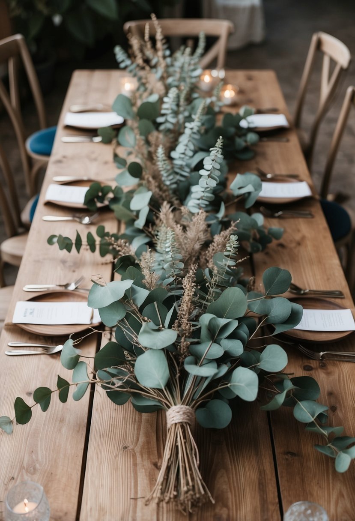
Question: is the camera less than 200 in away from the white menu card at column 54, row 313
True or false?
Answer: True

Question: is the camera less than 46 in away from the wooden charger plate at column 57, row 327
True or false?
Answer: False

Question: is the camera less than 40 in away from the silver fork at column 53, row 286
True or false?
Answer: False

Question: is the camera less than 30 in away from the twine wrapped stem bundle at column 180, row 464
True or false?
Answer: False

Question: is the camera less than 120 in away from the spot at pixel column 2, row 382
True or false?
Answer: True

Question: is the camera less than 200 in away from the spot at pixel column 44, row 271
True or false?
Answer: True

